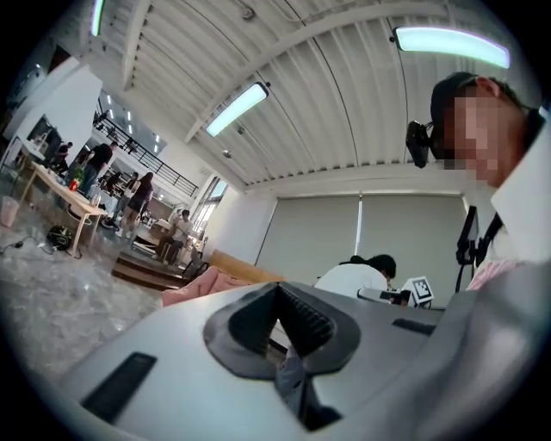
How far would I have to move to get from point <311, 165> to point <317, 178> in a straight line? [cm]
around 25.3 cm
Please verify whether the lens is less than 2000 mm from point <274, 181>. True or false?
false
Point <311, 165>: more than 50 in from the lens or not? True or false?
true
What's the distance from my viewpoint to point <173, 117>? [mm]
around 1686 mm
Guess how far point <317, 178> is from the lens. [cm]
around 216.5 cm
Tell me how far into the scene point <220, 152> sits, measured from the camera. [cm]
around 241.6 cm
